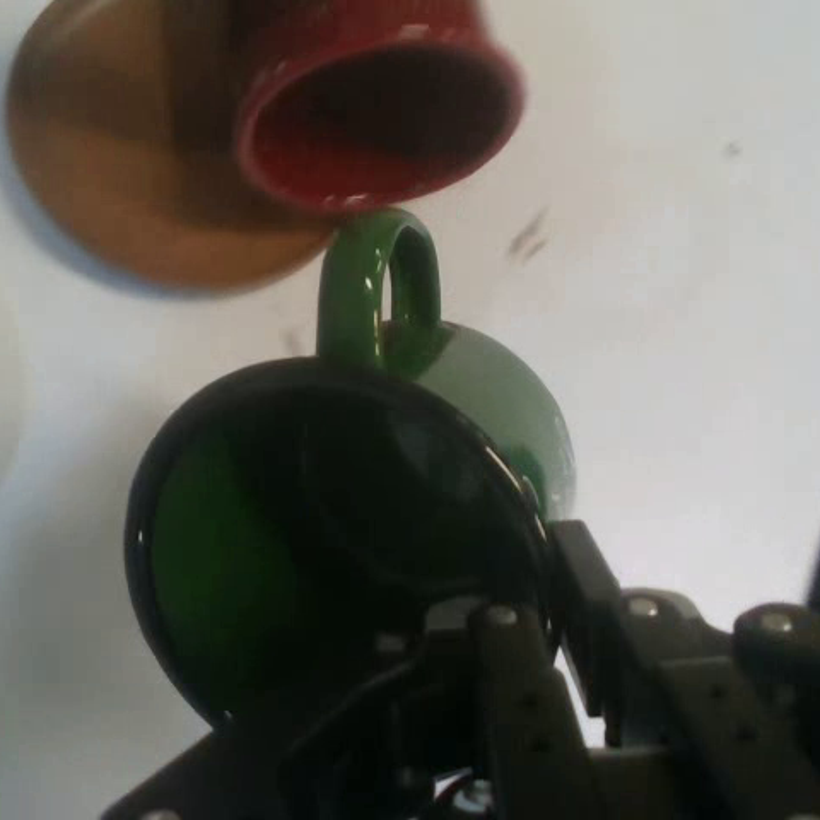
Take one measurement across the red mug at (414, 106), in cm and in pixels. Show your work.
Physical size ≈ 9.4 cm
Edge pixels: (240, 106), (523, 106)
Size in the image = 523 - 240 = 283 px
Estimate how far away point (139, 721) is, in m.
0.381
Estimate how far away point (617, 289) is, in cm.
43.7
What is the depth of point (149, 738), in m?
0.380
